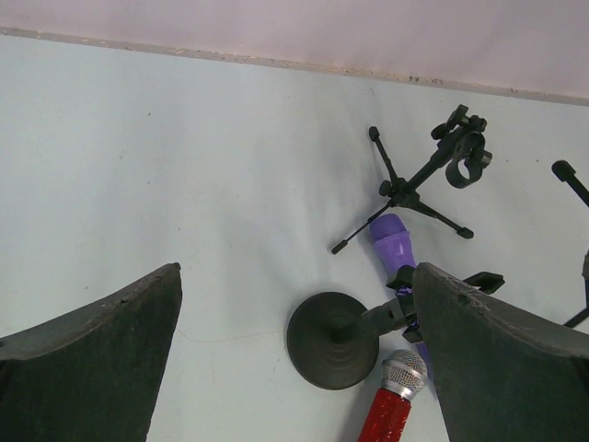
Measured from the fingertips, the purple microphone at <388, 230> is 0.360 m away.
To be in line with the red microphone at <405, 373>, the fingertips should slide 0.114 m right.
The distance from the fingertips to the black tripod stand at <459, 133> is 0.314 m.
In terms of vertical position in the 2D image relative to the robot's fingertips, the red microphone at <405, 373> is further down.
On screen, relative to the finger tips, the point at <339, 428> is lower.
